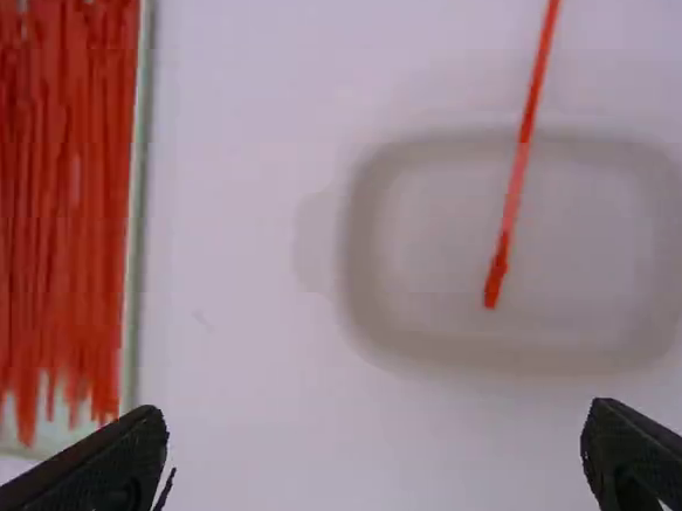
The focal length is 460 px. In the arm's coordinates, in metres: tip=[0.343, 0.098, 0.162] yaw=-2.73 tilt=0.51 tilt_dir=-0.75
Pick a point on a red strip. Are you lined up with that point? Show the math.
Red strip: at (518, 160)
Where the gripper would land: (446, 319)
Offset right in the picture ≈ 0.044 m
Offset up in the picture ≈ 0.095 m
Picture right, in the arm's axes = (cos(yaw), sin(yaw)) = (cos(-2.73), sin(-2.73)) = (-0.916, -0.400)
Picture up, in the arm's axes = (-sin(yaw), cos(yaw)) = (0.400, -0.916)
Move = offset right × picture right + offset up × picture up = 0.044 × (-0.916, -0.400) + 0.095 × (0.400, -0.916) = (-0.002, -0.105) m
New position = tip + move = (0.343, 0.098) + (-0.002, -0.105) = (0.341, -0.007) m
Distance to move = √((-0.002)² + (-0.105)²) = 0.105 m
Lined up (within 0.02 m)? 0.105 ≥ 0.02, so no
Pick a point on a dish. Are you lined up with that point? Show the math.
Dish: at (372, 325)
Where the gripper would land: (446, 319)
Offset right in the picture ≈ -0.042 m
Offset up in the picture ≈ -0.002 m
Picture right, in the arm's axes = (cos(yaw), sin(yaw)) = (cos(-2.73), sin(-2.73)) = (-0.916, -0.400)
Picture up, in the arm's axes = (-sin(yaw), cos(yaw)) = (0.400, -0.916)
Move = offset right × picture right + offset up × picture up = -0.042 × (-0.916, -0.400) + (-0.002) × (0.400, -0.916) = (0.038, 0.019) m
New position = tip + move = (0.343, 0.098) + (0.038, 0.019) = (0.381, 0.117) m
Distance to move = √(0.038² + 0.019²) = 0.042 m
Lined up (within 0.02 m)? 0.042 ≥ 0.02, so no
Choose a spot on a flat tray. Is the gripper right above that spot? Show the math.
Flat tray: at (67, 185)
Where the gripper would land: (446, 319)
Offset right in the picture ≈ -0.276 m
Offset up in the picture ≈ 0.094 m
Picture right, in the arm's axes = (cos(yaw), sin(yaw)) = (cos(-2.73), sin(-2.73)) = (-0.916, -0.400)
Picture up, in the arm's axes = (-sin(yaw), cos(yaw)) = (0.400, -0.916)
Move = offset right × picture right + offset up × picture up = -0.276 × (-0.916, -0.400) + 0.094 × (0.400, -0.916) = (0.290, 0.024) m
New position = tip + move = (0.343, 0.098) + (0.290, 0.024) = (0.633, 0.122) m
Distance to move = √(0.290² + 0.024²) = 0.291 m
Lined up (within 0.02 m)? 0.291 ≥ 0.02, so no
